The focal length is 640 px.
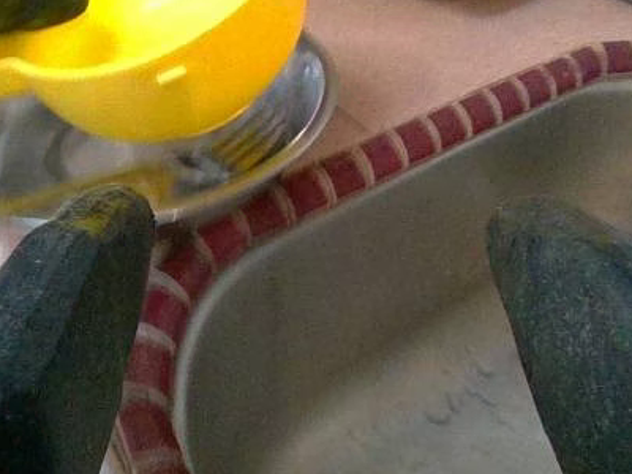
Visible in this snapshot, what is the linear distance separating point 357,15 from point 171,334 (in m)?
0.23

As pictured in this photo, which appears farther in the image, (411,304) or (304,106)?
(411,304)

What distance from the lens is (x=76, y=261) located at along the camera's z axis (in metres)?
0.07

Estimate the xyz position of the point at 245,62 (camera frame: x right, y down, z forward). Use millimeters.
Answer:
(-23, -56, 198)

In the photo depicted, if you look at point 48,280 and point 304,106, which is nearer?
point 48,280

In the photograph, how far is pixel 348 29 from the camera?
33.8cm

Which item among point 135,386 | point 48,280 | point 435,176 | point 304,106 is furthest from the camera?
point 435,176

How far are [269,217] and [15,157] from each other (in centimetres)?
9.9

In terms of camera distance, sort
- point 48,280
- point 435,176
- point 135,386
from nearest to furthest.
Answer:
1. point 48,280
2. point 135,386
3. point 435,176

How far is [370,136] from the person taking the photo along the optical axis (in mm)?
270

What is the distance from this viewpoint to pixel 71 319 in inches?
2.56

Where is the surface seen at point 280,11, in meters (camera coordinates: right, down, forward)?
(-0.012, -0.073, 0.198)

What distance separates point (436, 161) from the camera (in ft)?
0.92

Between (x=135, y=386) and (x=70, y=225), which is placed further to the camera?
(x=135, y=386)

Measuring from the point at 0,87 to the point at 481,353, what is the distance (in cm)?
29.4

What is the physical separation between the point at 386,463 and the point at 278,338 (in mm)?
114

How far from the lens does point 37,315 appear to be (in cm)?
6.4

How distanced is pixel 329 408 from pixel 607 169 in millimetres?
194

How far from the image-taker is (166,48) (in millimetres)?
174

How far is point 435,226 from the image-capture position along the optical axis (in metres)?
0.31

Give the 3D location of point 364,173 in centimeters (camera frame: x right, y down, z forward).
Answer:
(1.9, -2.7, 25.9)

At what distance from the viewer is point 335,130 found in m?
0.27

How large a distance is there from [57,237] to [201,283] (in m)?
0.14
